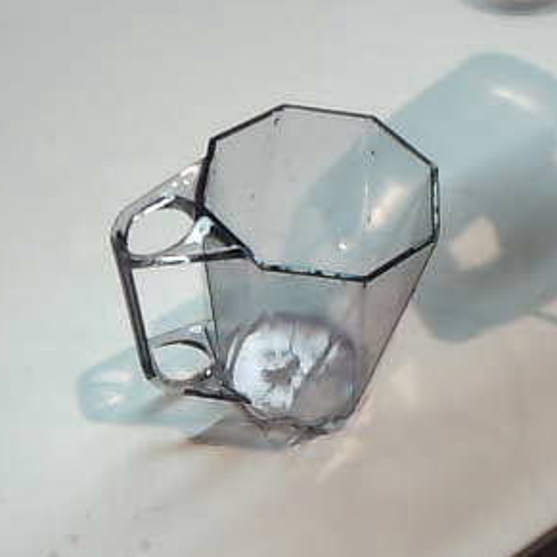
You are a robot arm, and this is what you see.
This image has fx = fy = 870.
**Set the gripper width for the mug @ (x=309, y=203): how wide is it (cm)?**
9.4

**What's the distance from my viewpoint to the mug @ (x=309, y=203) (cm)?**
33.0

